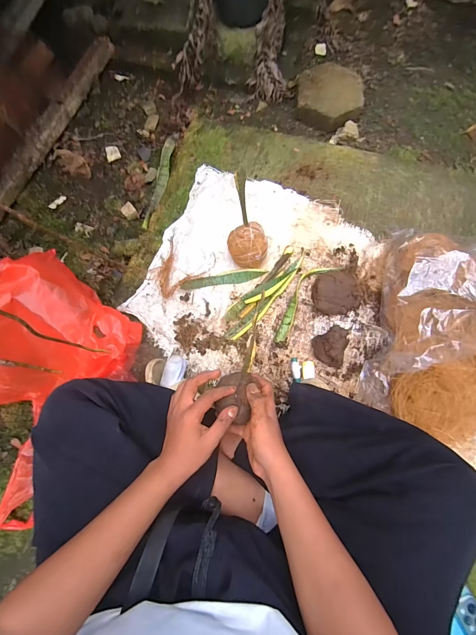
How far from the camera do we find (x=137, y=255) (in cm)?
79.0

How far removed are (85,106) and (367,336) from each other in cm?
110.4

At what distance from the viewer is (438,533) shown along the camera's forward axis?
388mm

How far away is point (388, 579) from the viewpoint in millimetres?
368

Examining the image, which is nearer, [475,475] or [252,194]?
[475,475]

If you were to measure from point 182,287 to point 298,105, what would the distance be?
680 mm

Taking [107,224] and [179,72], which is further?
[179,72]

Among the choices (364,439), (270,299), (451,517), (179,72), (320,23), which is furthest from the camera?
(320,23)

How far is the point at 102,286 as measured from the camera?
778 millimetres

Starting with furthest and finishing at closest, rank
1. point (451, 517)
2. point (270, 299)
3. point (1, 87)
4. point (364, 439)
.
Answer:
point (1, 87) > point (270, 299) > point (364, 439) > point (451, 517)

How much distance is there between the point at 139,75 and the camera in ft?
3.48

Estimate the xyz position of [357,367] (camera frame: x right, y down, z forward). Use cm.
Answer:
(26.9, 11.2, 69.8)

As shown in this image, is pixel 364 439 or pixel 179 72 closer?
pixel 364 439

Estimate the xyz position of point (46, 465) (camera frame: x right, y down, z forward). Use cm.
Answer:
(-27.3, 21.2, 44.1)

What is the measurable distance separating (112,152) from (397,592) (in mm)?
1158

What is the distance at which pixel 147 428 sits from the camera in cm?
49.1

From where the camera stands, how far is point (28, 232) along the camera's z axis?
856mm

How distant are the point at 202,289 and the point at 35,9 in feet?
3.45

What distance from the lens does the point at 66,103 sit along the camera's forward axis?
3.060ft

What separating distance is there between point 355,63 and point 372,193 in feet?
1.88

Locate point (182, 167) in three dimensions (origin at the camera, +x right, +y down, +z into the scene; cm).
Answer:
(-15.9, -42.9, 88.5)

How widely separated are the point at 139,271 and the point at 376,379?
61.2cm

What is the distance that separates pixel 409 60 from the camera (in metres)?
1.05
